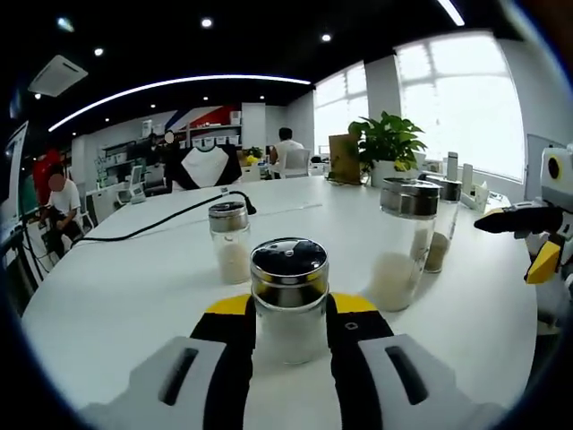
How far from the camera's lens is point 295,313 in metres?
0.089

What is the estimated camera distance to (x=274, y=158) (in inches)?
108.83

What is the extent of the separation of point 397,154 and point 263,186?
2.079 ft

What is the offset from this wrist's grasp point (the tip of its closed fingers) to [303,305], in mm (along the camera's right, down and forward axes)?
(8, -3, -36)

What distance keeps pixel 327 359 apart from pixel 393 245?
4.07 inches

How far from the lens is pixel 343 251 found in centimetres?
27.5

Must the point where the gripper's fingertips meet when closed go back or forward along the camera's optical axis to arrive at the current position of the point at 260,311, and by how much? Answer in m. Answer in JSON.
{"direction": "back", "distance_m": 0.028}

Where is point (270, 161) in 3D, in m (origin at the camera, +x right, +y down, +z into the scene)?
(-0.346, -0.801, 2.867)

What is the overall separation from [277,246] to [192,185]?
1120 millimetres

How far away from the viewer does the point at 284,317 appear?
9.0 centimetres

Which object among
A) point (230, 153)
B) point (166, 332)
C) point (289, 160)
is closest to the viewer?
point (166, 332)

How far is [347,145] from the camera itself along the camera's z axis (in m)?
0.850

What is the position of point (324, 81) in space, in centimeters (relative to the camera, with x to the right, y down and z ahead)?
(67.9, -281.2, 330.5)

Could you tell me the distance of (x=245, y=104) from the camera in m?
4.381

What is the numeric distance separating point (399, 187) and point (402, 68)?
292.0 cm

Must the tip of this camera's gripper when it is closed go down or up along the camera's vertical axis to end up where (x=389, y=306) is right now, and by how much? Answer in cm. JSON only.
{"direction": "down", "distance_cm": 3.9}

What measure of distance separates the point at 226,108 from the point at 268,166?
2836 millimetres

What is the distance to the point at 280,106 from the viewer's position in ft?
16.017

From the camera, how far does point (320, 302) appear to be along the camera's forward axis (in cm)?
9.4

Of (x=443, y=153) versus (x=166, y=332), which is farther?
(x=443, y=153)

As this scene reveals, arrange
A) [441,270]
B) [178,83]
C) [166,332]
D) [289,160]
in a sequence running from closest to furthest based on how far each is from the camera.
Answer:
1. [166,332]
2. [441,270]
3. [289,160]
4. [178,83]

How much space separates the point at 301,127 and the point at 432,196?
484.1cm

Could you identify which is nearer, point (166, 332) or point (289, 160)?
point (166, 332)

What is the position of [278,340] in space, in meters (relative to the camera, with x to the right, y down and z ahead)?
(-0.009, 0.081, 0.099)

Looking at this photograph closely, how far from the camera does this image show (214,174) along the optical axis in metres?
1.099

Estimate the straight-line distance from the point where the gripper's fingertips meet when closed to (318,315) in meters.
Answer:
0.034

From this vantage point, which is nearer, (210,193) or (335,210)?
(335,210)
